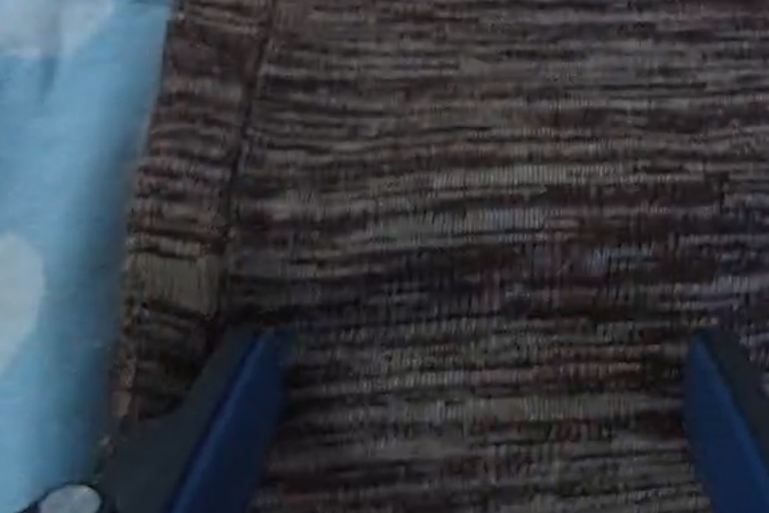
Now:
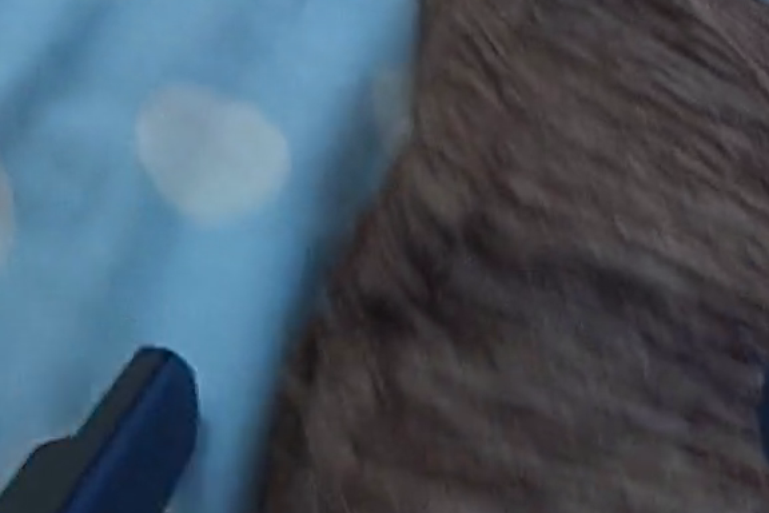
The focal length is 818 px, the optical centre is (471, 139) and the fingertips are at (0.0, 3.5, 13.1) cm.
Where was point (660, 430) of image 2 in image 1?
[592, 418]
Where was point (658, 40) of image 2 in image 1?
out of view
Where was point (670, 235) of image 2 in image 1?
[520, 155]
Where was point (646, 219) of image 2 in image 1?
[480, 149]
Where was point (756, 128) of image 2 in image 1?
out of view
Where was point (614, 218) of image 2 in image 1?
[427, 175]
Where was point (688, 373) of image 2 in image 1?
[608, 328]
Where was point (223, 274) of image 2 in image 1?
[4, 439]
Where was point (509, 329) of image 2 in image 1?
[318, 383]
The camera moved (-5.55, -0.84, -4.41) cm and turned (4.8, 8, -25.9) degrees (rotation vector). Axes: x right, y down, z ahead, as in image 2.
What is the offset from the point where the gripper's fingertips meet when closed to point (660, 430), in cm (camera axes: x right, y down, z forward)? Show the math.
Same point in image 1: (592, 418)
Lens distortion: significant, but it mostly cancels in the depth
Without the rotation = (592, 418) rotated by (-4.8, -8, 25.9) degrees = (329, 495)
Disparity in x = 329 - 660 = -331 px
Pixels from centre = 329 - 471 = -142 px
Depth = (focal length * move right - pixels from centre * move ahead) / disparity = (818 * (-5.55) - (-142) * (-4.41)) / (-331) = (-4539.9 - 626.22) / (-331) = -5166.12 / (-331) = 15.6 cm
Right of the camera ~ 3.8 cm
Down from the camera ~ 5.9 cm
Offset = (right, down, depth) - fingertips = (3.8, 5.9, 15.6) - (0.0, 3.5, 13.1) = (3.8, 2.4, 2.5) cm
Between the fingers? no
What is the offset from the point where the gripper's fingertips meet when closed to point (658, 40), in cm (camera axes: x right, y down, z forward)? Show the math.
Same point in image 1: out of view, so can't triangulate
Depth ~ 22.6 cm
Right of the camera = (x - centre x) * depth / focal length = (658 - 471) * 22.6 / 818 = 5.2 cm
Down from the camera = (y - centre y) * depth / focal length = (40 - 139) * 22.6 / 818 = -2.7 cm
Offset = (right, down, depth) - fingertips = (5.2, -2.7, 22.6) - (0.0, 3.5, 13.1) = (5.2, -6.2, 9.5) cm
Between the fingers? no
